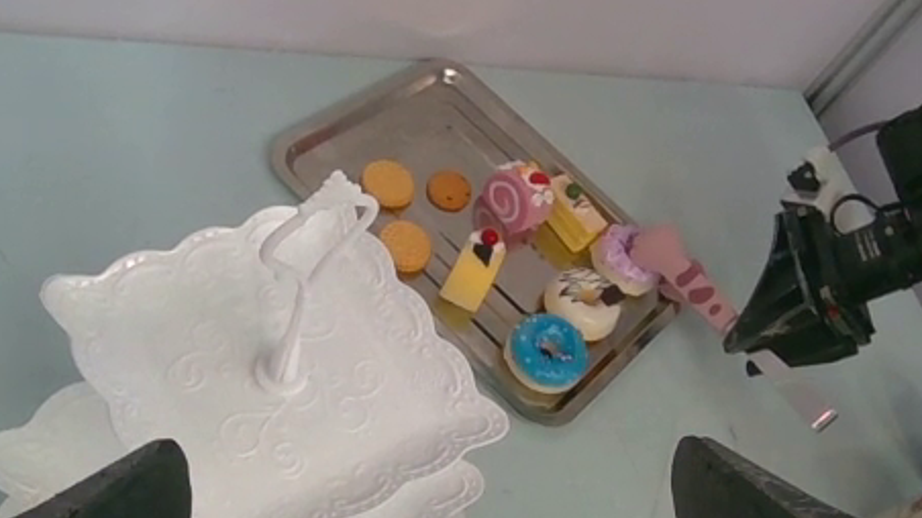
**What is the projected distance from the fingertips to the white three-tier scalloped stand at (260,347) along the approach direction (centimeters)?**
15.6 cm

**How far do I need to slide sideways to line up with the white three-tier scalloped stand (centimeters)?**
7.2 cm left

